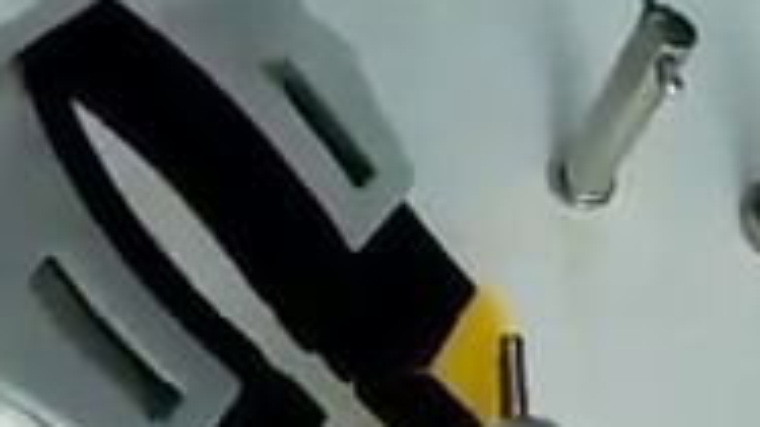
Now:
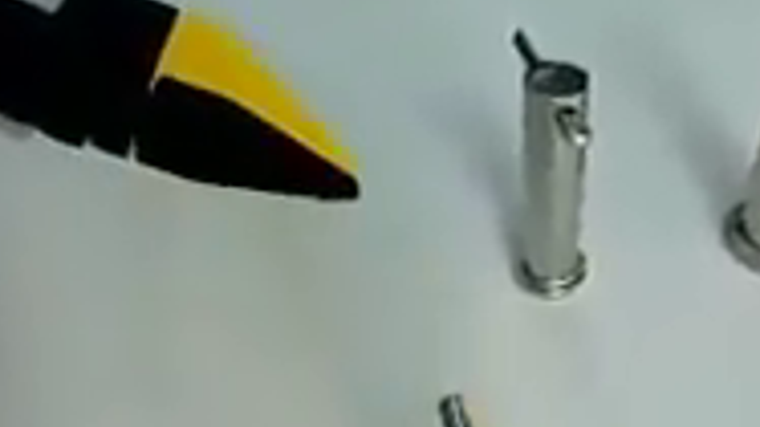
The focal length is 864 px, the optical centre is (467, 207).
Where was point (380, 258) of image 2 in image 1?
[425, 110]
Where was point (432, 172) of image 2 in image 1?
[502, 51]
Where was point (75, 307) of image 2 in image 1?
hidden
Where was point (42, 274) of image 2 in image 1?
hidden
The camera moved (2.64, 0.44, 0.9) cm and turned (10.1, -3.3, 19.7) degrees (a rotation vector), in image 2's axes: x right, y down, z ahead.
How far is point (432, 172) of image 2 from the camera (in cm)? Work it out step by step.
In image 1: (502, 51)
Lens distortion: small
Without the rotation = (502, 51) rotated by (-10.1, 3.3, -19.7) degrees = (522, 191)
Parallax in x = 522 - 432 = 90 px
Pixels from centre = 522 - 467 = 55 px
Depth = (focal length × move right - pixels from centre × move ahead) / parallax = (864 × 2.64 - 55 × 0.9) / 90 = (2280.96 - 49.5) / 90 = 2231.46 / 90 = 24.8 cm
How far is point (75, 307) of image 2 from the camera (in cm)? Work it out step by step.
In image 1: hidden, so can't triangulate
Depth ≈ 21.7 cm
